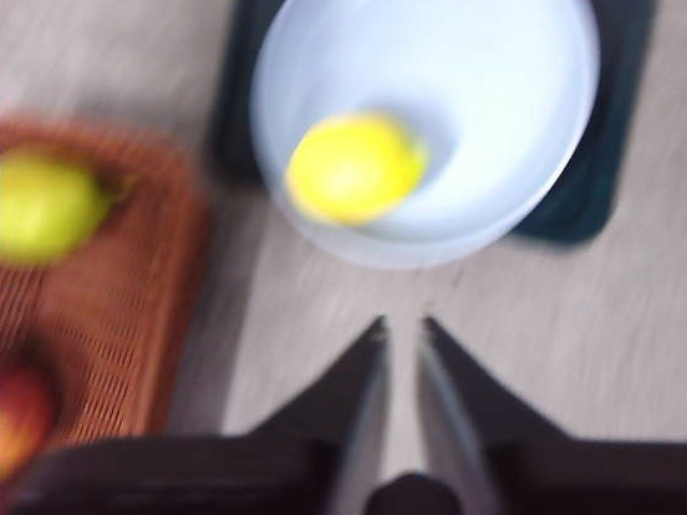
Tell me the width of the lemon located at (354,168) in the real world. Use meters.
About 0.074 meters.
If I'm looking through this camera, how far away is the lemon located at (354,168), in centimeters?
About 28.9 centimeters.
